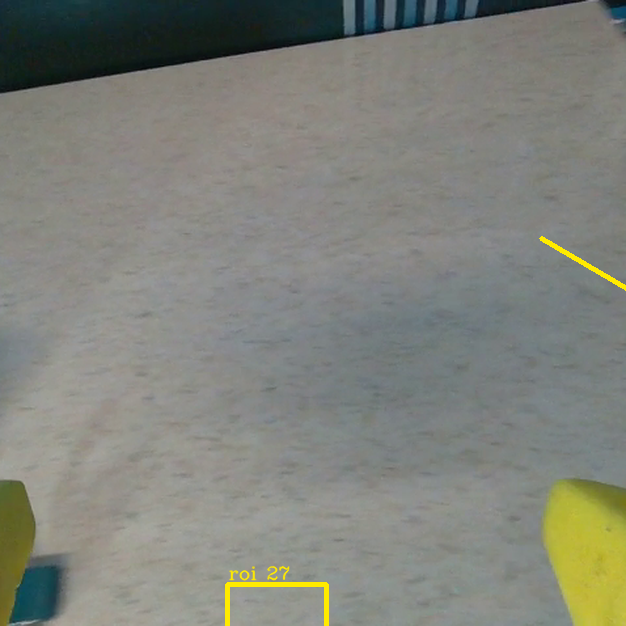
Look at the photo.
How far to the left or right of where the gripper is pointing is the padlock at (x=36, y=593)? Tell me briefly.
For the padlock at (x=36, y=593): 0.124m to the left.
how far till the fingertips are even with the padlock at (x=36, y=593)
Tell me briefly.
Approx. 0.099m.
